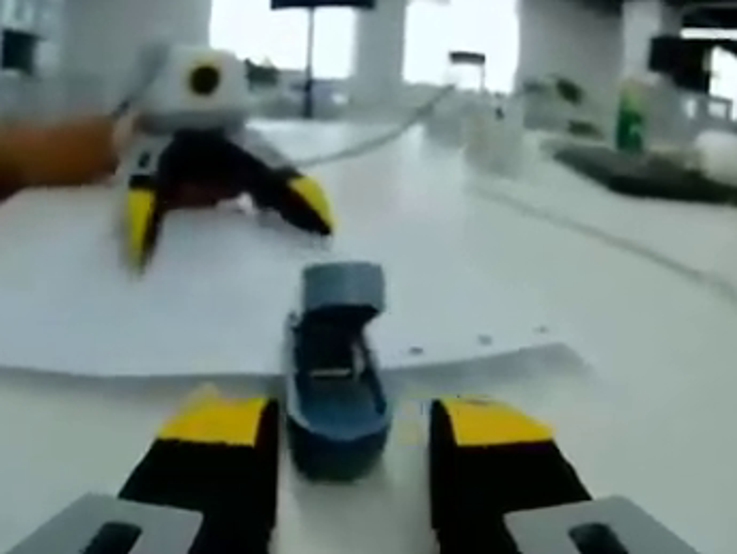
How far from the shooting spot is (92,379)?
0.461 ft

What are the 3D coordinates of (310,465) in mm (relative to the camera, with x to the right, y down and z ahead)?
(-15, 53, 118)

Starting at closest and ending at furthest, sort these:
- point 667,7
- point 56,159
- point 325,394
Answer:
point 325,394
point 56,159
point 667,7

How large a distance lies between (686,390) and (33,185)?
1.719ft

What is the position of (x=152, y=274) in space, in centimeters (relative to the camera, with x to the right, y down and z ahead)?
(-11.6, 0.2, 22.7)

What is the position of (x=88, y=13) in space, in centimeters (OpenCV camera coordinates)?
(-270.1, -240.8, 319.6)

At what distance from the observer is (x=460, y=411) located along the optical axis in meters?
0.11

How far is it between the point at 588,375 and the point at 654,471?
2.24 inches

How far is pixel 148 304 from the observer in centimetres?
19.7

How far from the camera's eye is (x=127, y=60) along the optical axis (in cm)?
348.7

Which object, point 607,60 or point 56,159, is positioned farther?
point 607,60

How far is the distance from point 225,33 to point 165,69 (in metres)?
4.24

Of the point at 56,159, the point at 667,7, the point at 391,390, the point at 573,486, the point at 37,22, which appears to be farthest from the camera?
the point at 667,7

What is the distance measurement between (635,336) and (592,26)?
5.97 metres

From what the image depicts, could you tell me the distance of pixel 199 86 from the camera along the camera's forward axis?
0.926 ft

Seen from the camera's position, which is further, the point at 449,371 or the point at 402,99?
the point at 402,99

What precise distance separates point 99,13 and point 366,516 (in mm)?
4759

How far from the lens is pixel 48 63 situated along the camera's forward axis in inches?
103.31

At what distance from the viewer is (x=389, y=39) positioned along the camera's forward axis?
423.3cm

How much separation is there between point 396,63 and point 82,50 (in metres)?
3.22

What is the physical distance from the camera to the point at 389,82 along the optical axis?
4354 millimetres

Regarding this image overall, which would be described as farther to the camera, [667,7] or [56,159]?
[667,7]

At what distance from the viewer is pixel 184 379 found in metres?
0.15
